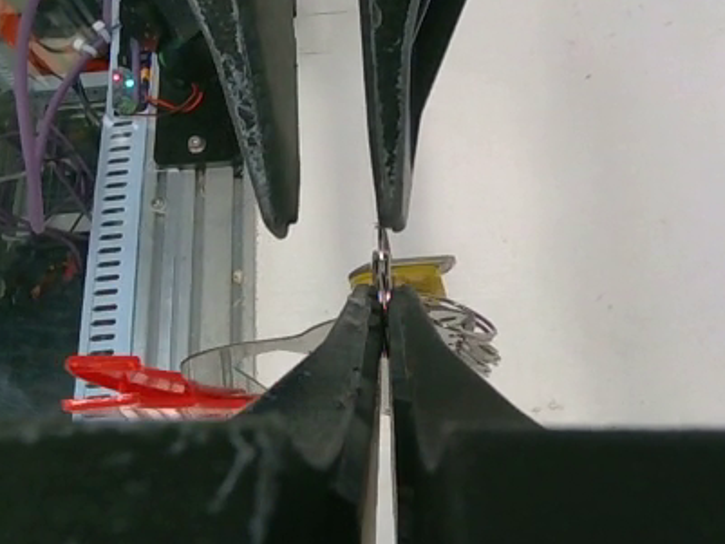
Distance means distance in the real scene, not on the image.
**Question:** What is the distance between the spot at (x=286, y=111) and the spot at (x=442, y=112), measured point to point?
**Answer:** 16.7 inches

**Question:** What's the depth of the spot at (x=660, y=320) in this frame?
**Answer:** 19.4 inches

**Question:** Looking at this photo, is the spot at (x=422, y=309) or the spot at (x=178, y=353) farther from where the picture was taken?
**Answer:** the spot at (x=178, y=353)

